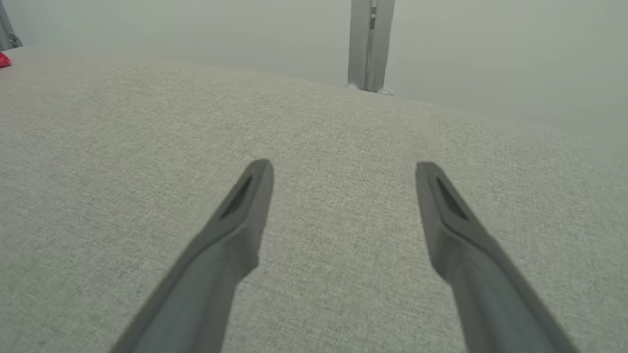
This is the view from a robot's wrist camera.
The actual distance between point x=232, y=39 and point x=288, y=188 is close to 0.601 meters.
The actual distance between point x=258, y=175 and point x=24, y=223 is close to 0.235 meters.
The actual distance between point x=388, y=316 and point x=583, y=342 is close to 0.102 meters.
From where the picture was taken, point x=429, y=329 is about 0.193 meters away.
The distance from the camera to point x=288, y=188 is 0.270 meters.
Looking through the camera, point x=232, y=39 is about 0.763 meters away.
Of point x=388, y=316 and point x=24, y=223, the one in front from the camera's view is point x=388, y=316.
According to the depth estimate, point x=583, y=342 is 0.187 meters from the camera.
